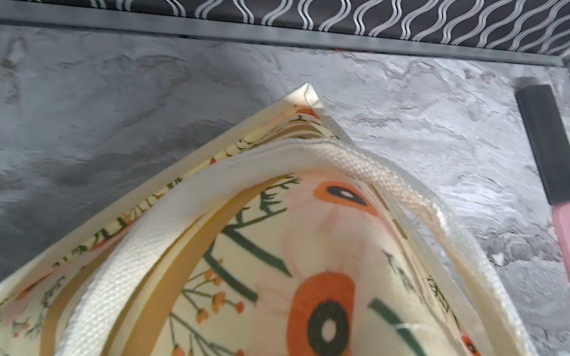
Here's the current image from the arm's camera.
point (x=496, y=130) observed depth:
0.559 metres
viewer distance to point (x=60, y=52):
0.432 metres
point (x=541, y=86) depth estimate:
0.597 metres
